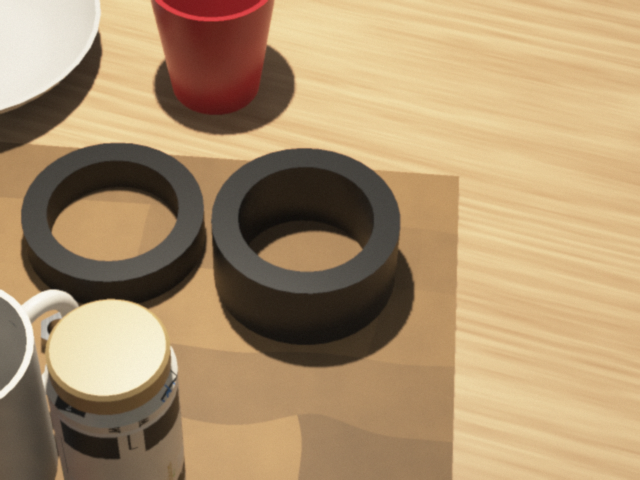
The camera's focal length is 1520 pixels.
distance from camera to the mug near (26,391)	709 millimetres.
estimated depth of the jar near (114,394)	675 millimetres.
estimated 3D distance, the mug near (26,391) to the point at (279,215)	234 millimetres.
